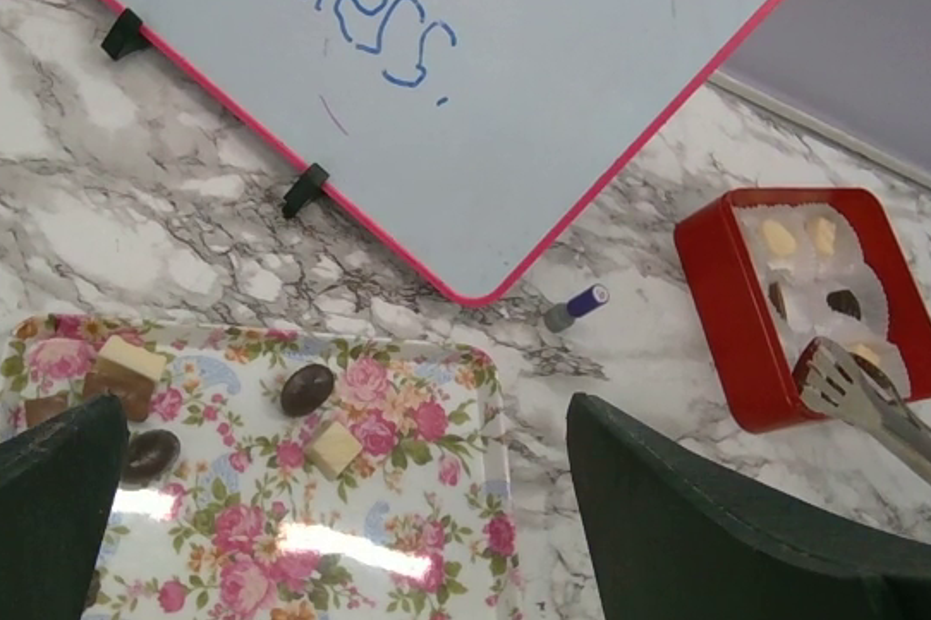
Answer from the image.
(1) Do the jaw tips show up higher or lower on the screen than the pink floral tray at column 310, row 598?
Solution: The jaw tips are higher in the picture.
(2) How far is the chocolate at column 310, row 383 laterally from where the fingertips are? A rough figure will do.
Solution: Around 3 centimetres left.
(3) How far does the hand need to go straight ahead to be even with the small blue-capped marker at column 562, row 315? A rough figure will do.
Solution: 26 centimetres from the fingertips.
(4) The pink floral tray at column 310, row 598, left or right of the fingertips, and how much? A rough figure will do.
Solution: I'd say 3 centimetres left.
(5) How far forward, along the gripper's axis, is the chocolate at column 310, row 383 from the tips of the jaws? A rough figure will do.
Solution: 17 centimetres.
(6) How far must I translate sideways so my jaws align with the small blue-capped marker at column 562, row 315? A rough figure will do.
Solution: Best guess: 14 centimetres right.
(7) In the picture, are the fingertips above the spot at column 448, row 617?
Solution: Yes.
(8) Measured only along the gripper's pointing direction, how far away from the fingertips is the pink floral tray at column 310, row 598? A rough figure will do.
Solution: Around 6 centimetres forward.
